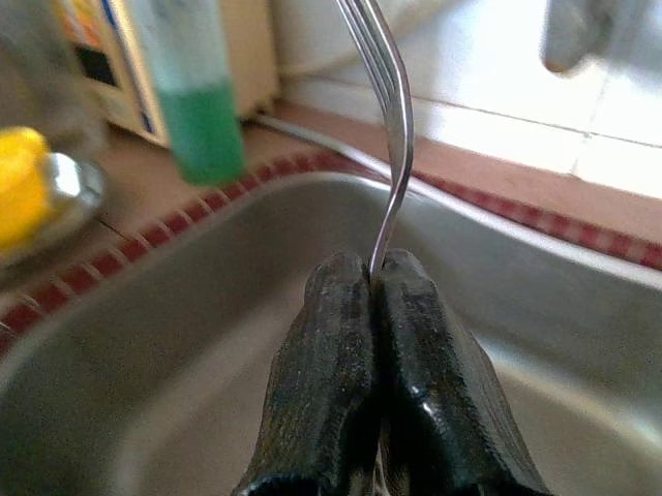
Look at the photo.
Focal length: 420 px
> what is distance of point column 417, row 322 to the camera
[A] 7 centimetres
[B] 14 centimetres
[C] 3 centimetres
A
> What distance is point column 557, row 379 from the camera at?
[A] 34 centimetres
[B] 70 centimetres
A
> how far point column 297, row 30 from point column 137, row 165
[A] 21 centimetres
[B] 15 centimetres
A
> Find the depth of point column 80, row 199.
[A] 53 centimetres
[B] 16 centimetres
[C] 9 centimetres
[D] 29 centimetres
D
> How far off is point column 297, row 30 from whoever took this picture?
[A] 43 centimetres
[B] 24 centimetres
A
